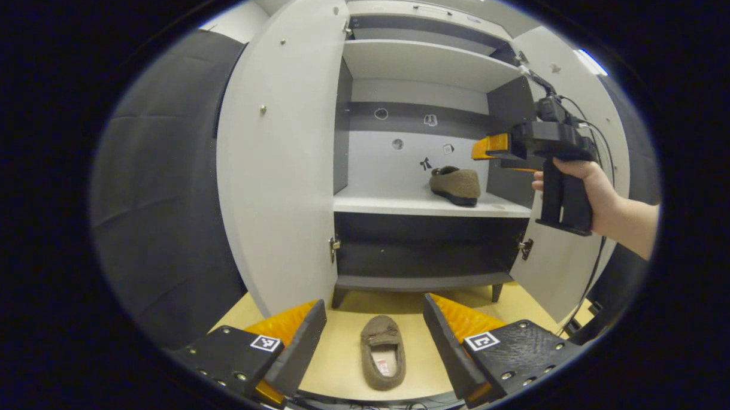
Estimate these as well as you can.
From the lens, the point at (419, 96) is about 52.8 centimetres away.
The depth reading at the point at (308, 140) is 23.8 centimetres.
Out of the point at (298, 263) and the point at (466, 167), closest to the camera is the point at (298, 263).
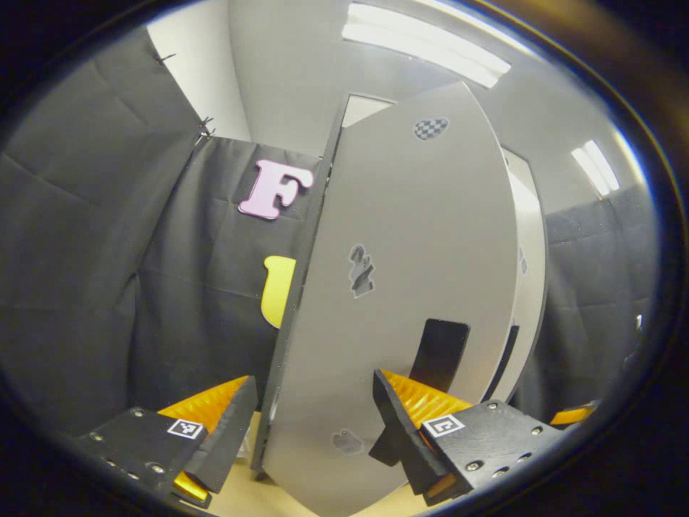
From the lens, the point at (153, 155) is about 61.3 centimetres away.
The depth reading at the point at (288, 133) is 230.5 centimetres.
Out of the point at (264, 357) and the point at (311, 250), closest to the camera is the point at (311, 250).
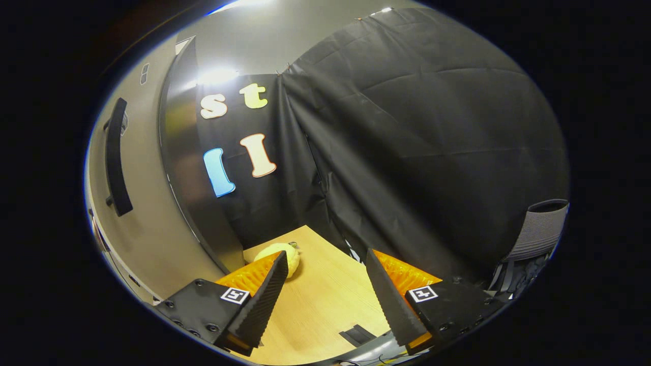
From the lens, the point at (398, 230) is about 63.1 centimetres away.
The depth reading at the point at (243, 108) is 85.5 centimetres.
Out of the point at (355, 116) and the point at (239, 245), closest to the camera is the point at (239, 245).
